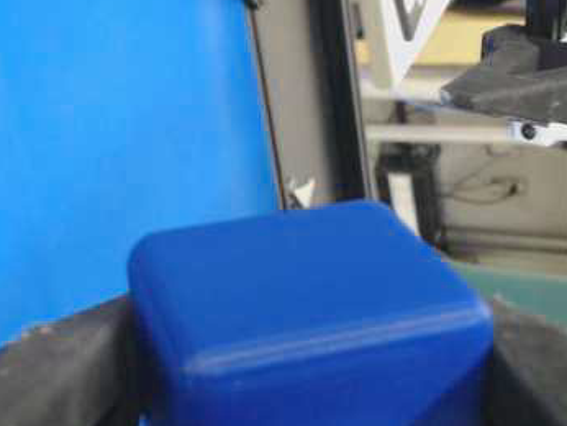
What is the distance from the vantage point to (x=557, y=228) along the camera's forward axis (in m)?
2.59

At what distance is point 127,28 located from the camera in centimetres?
59.7

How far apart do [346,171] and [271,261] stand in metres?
0.74

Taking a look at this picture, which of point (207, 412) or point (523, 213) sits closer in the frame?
point (207, 412)

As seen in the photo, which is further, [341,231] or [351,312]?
[341,231]

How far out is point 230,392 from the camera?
0.12m

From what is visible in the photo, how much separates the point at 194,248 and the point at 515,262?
2589mm

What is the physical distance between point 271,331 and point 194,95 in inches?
21.58

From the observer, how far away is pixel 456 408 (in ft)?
0.44

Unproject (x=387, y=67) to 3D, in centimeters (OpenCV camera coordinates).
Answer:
(10.6, -14.7, 109.1)

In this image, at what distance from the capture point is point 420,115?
237.1 cm

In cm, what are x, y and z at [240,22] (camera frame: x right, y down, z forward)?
(-2.8, -12.4, 70.5)

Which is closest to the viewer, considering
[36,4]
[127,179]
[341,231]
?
[341,231]

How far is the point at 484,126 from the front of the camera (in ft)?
7.35

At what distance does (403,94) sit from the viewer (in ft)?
7.69

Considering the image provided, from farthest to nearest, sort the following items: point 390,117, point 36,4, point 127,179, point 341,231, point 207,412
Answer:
point 390,117
point 127,179
point 36,4
point 341,231
point 207,412

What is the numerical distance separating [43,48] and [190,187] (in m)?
0.16

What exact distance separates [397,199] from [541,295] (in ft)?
5.27

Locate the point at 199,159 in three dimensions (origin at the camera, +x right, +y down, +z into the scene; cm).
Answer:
(-5.3, -3.3, 67.5)

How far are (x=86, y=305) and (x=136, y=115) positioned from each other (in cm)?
11.3

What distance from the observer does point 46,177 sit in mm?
547

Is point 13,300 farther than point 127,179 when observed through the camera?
No

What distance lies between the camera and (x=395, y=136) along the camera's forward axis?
215.9cm
